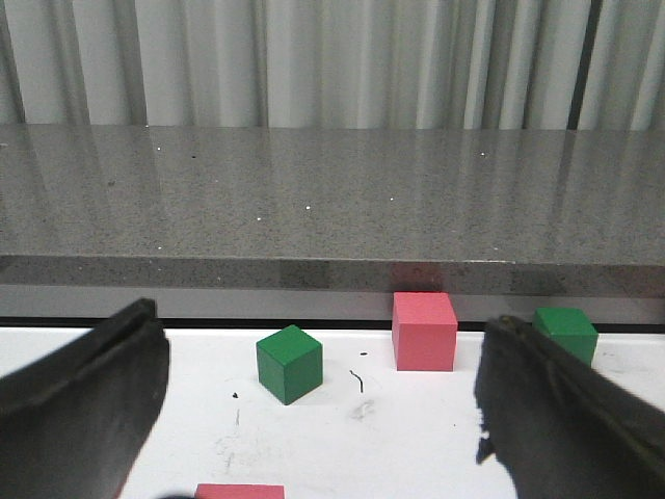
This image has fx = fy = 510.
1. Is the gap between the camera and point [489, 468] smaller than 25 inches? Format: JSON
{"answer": true}
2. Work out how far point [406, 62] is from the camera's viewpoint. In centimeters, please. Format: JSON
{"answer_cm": 113.5}
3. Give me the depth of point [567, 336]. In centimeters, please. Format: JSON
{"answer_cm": 52.3}
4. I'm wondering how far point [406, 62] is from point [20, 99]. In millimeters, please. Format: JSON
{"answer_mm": 889}
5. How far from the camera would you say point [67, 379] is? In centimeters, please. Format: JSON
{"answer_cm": 7.3}
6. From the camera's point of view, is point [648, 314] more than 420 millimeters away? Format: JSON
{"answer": true}
